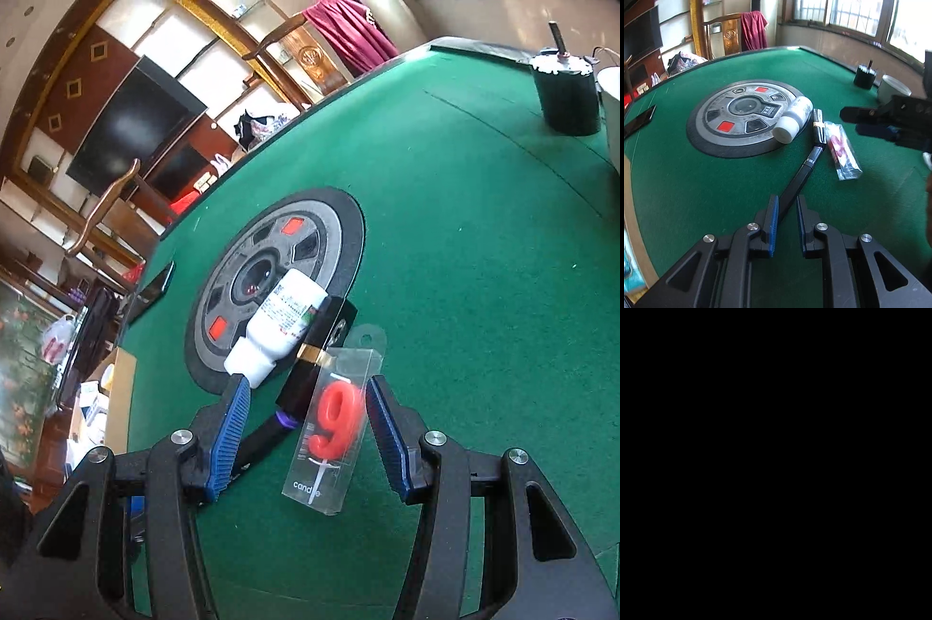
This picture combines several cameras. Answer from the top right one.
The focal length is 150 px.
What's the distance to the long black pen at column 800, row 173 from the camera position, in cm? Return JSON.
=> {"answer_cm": 15.7}
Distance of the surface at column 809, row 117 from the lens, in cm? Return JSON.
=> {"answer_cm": 22.8}
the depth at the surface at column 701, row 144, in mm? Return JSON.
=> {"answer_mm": 197}
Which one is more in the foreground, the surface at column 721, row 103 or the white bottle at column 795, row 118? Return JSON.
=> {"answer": "white bottle at column 795, row 118"}
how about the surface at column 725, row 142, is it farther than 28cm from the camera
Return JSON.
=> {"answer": false}
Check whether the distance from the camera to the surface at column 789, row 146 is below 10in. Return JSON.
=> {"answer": true}
